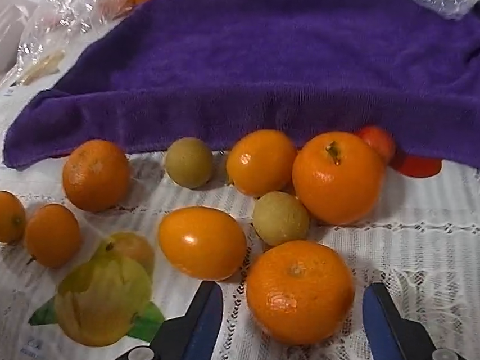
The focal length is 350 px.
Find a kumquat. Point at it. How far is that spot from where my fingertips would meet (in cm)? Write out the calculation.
Where the fingertips would meet: pixel (294, 297), depth: about 12.9 cm
Kumquat: pixel (202, 243), depth: about 13.4 cm
Ahead = object depth - fingertip depth = 13.4 - 12.9 = 0.5 cm
Right of the fingertips: about -3.7 cm
Down from the fingertips: about -2.0 cm
Total distance = sqrt(ahead^2 + right^2 + down^2) = sqrt(0.5^2 + (-3.7)^2 + (-2.0)^2) = 4.2 cm
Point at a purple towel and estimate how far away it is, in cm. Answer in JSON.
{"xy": [286, 62], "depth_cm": 25.5}
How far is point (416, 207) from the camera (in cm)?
16.8
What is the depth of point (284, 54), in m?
0.26
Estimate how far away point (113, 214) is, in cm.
17.7
